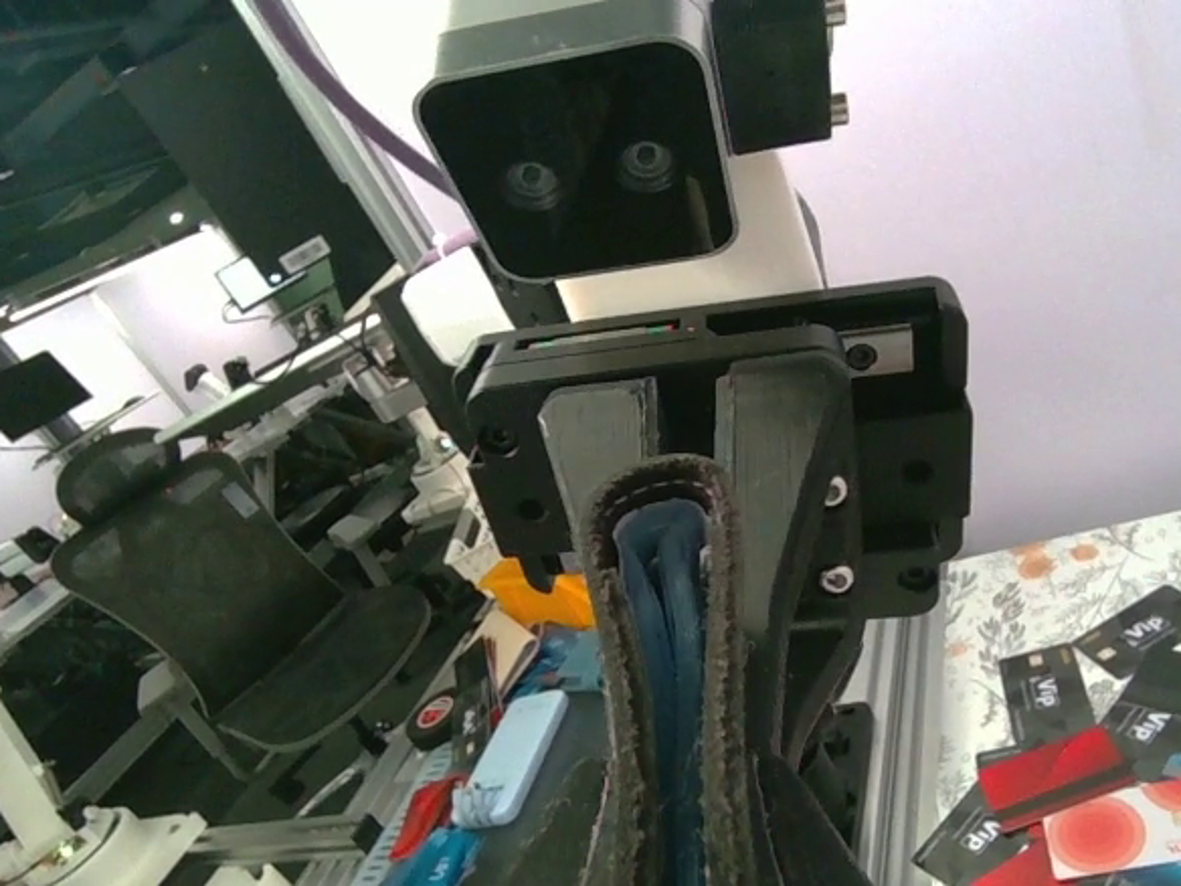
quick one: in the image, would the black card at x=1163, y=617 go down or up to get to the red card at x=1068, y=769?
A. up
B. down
B
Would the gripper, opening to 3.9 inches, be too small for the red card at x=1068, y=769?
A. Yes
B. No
B
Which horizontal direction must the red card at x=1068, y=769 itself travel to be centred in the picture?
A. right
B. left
B
